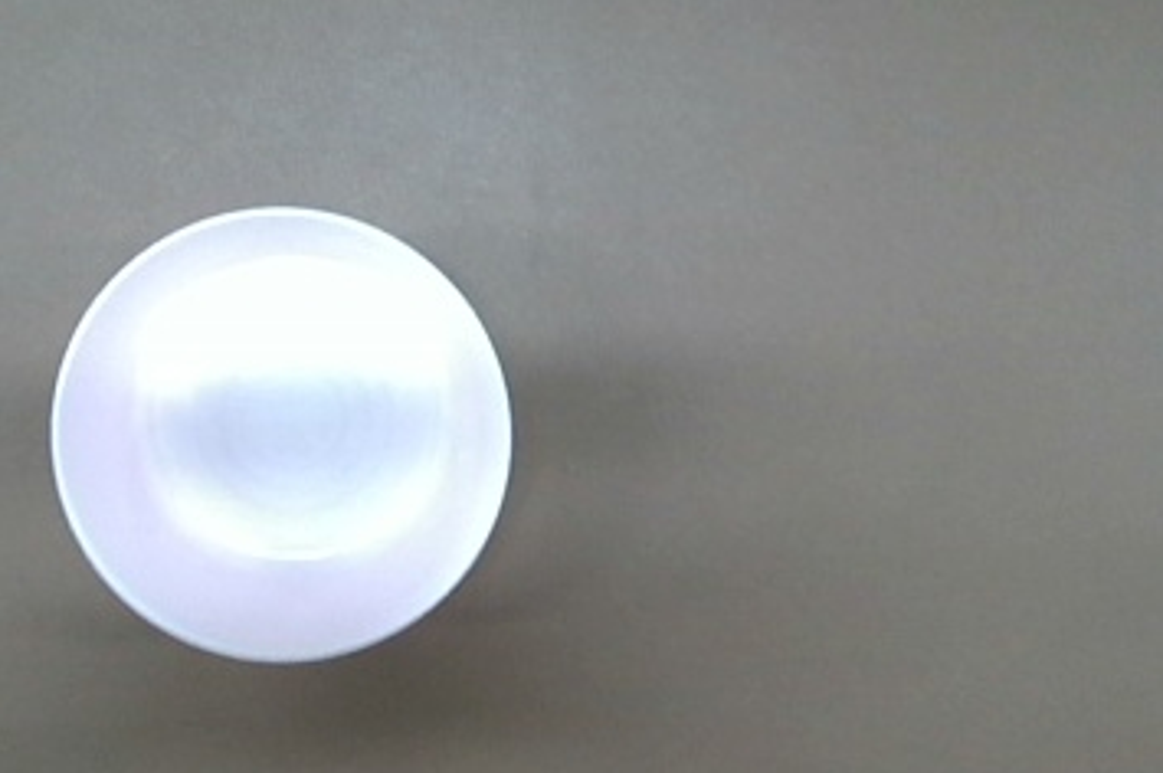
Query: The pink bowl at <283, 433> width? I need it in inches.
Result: Probably around 4.7 inches.
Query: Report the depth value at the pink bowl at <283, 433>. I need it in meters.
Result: Its depth is about 0.373 meters.
